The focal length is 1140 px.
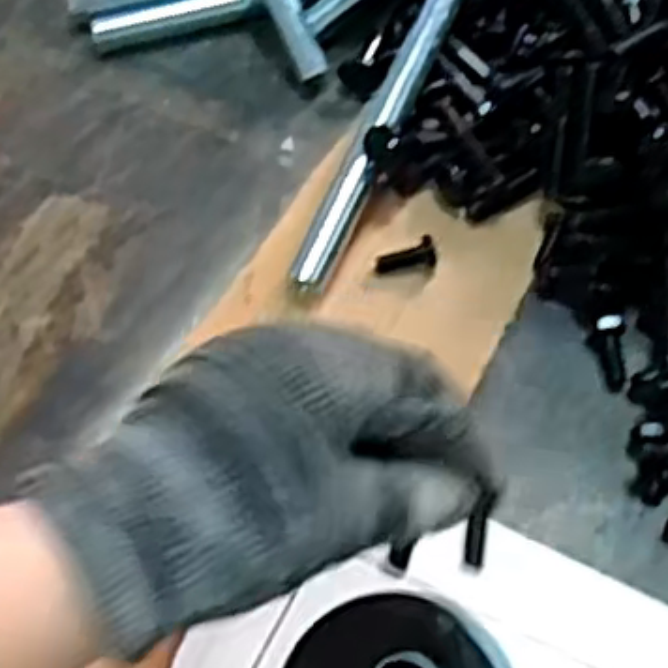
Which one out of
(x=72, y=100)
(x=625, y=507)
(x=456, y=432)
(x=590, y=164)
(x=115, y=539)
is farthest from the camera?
(x=72, y=100)

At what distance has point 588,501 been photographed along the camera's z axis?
1.317ft

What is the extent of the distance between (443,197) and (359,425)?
0.216 metres

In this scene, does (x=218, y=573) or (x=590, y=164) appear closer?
(x=218, y=573)

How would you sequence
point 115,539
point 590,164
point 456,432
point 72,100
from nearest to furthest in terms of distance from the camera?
1. point 115,539
2. point 456,432
3. point 590,164
4. point 72,100

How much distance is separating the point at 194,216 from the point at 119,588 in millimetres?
247

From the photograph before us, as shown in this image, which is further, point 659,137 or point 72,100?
point 72,100

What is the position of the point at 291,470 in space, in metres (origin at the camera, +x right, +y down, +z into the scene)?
(-0.010, 0.032, 0.266)

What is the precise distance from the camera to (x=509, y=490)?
40.3 centimetres

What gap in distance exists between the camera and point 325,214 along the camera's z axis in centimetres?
45.4

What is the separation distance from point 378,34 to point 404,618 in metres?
0.282

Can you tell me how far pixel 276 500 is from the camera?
0.867 feet

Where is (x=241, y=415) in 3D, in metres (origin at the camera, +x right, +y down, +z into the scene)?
(-0.022, 0.019, 0.266)

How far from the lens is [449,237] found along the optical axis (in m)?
0.468

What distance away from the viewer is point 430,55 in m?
0.488

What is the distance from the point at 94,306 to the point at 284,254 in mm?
79

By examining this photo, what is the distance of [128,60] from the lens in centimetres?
53.1

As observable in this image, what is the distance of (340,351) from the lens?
28.1 centimetres

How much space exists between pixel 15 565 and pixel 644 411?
0.251 m

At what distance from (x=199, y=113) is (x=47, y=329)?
0.426ft

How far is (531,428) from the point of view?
41.7 centimetres

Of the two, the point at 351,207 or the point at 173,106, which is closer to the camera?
the point at 351,207

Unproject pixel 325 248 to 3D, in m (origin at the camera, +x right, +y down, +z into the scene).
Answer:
(-0.003, -0.034, 0.447)
